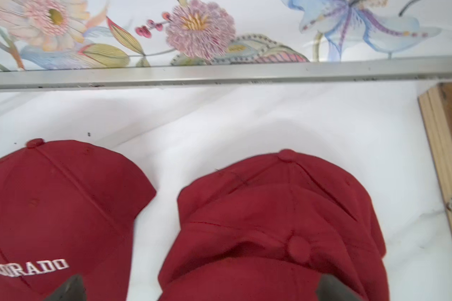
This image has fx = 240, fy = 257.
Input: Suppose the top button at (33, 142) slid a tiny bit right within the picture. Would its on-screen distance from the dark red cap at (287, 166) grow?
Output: no
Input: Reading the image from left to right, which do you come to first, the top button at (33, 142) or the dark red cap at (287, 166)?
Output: the top button
